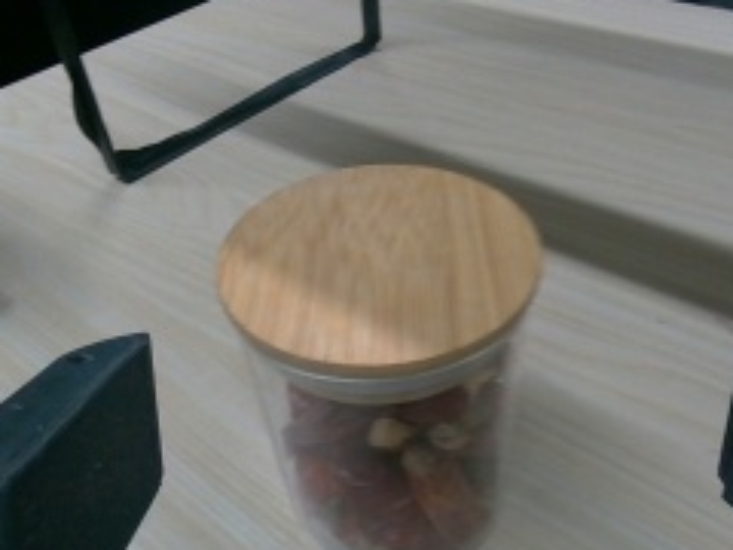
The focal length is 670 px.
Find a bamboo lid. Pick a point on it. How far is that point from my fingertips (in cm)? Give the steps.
Where the fingertips would meet: at (429, 374), depth: about 11.2 cm
Bamboo lid: at (380, 261), depth: about 13.5 cm
Forward = object depth - fingertip depth = 13.5 - 11.2 = 2.3 cm
Right of the fingertips: about -0.8 cm
Down from the fingertips: about -2.1 cm
Distance = sqrt(forward^2 + right^2 + down^2) = sqrt(2.3^2 + (-0.8)^2 + (-2.1)^2) = 3.2 cm
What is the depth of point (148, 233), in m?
0.301
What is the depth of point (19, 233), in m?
0.309
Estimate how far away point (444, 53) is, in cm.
42.1
